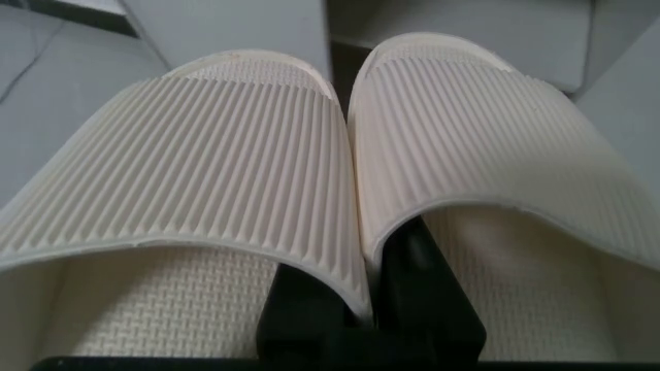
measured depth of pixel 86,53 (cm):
99.3
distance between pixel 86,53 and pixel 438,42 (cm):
117.8
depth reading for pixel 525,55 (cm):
38.6
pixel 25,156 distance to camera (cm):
87.8
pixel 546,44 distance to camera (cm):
39.0
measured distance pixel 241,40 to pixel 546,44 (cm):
36.0
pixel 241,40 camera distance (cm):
39.8
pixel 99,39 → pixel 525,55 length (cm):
114.6
